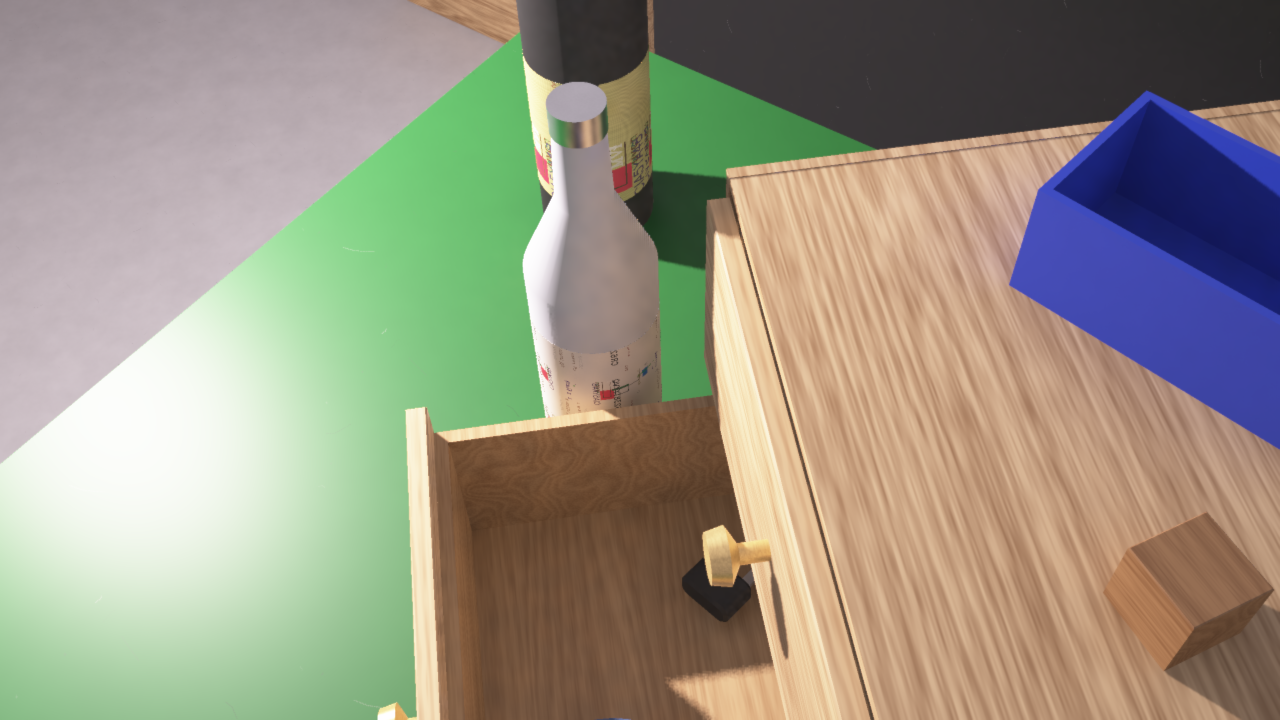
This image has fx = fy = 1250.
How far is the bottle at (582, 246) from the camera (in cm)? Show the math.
True size ≈ 6.9 cm
Opposite edges: (525, 254), (649, 237)
Size in pixels = √((649 - 525)² + (254 - 237)²) = 125 px
Depth = focal length × true size / size in pixels = 1250 × 6.9 / 125 = 69.0 cm
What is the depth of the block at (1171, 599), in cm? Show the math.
True size ≈ 4.7 cm
Opposite edges: (1132, 630), (1238, 548)
Size in pixels = √((1238 - 1132)² + (630 - 548)²) = 134 px
Depth = focal length × true size / size in pixels = 1250 × 4.7 / 134 = 43.8 cm
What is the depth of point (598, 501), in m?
0.792
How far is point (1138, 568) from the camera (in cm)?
43.4
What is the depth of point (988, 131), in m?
1.170
